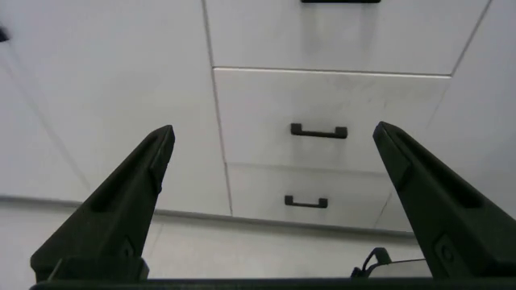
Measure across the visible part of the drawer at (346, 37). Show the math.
Actual size ≈ 38.1 cm
Edge pixels: (210, 37), (469, 37)
Apparent size = 469 − 210 = 259 px
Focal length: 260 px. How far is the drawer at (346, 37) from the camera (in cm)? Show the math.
Distance = focal length × actual size ÷ apparent size = 260 × 38.1 ÷ 259 = 38.2 cm
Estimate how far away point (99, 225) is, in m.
0.07
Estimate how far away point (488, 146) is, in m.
0.48
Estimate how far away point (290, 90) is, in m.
0.45
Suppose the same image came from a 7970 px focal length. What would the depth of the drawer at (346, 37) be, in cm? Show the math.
Distance = focal length × actual size ÷ apparent size = 7970 × 38.1 ÷ 259 = 1172.4 cm
